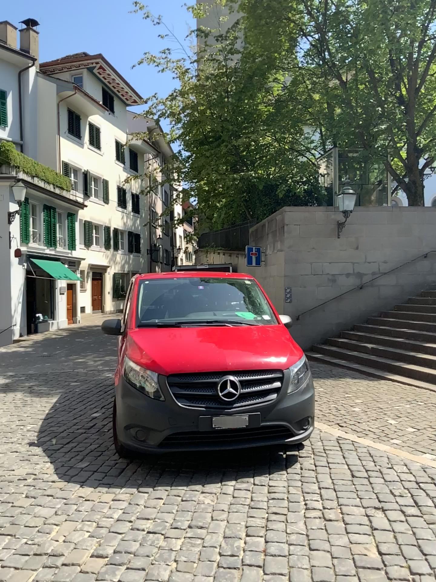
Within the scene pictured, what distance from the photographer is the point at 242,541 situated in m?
2.97

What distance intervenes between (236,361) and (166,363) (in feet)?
1.97

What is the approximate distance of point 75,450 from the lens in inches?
182

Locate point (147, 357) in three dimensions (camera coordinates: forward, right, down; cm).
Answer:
(423, -62, 59)

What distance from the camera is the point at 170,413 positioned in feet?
13.4

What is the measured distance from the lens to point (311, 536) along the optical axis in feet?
9.88

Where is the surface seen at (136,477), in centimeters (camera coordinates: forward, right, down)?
(409, -70, 159)

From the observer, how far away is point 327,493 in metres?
3.62

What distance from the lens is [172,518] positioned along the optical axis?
3.28 meters

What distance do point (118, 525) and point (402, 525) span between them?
1862 mm

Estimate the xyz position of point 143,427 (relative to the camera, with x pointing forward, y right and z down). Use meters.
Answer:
(4.30, -0.67, 1.23)

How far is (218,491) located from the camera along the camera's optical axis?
3.77 metres

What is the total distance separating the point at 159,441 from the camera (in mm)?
4309

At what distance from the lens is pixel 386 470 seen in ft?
13.4
